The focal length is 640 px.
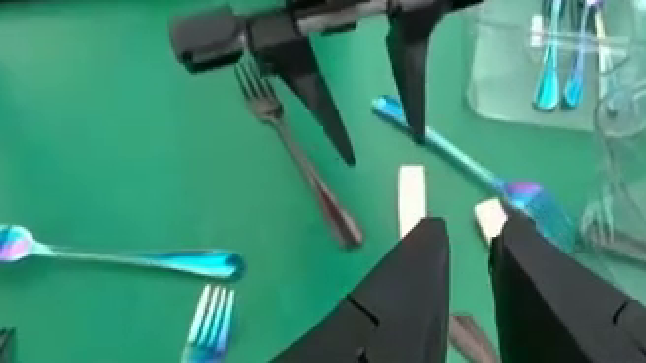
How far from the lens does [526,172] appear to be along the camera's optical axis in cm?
47.3

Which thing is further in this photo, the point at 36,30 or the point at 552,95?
the point at 36,30

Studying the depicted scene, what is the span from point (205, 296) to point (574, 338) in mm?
385

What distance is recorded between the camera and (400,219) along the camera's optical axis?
1.499 ft

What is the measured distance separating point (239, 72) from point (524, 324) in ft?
1.644

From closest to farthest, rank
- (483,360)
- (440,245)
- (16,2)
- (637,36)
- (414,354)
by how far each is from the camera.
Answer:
(414,354), (440,245), (483,360), (637,36), (16,2)

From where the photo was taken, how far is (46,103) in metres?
0.560

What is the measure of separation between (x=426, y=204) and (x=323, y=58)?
0.594 ft

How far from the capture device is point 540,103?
1.657ft

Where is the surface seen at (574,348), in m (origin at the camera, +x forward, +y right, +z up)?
(0.064, 0.026, -0.017)

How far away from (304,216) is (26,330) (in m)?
0.187

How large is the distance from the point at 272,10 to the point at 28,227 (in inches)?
10.18

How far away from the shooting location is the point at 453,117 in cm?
51.3

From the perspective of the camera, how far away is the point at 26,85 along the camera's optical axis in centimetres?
57.3

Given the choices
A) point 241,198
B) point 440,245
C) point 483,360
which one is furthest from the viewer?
point 241,198

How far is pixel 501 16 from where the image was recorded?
0.583 m

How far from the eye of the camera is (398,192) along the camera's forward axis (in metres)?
0.472

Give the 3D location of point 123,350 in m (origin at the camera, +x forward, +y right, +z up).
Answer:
(0.418, -0.120, -0.102)

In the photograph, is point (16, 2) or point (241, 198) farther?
point (16, 2)

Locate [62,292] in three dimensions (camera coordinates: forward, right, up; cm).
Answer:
(44.8, -16.8, -7.2)

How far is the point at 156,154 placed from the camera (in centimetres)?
51.5

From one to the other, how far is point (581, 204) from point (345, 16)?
236 mm

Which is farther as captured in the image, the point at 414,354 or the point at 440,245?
the point at 440,245
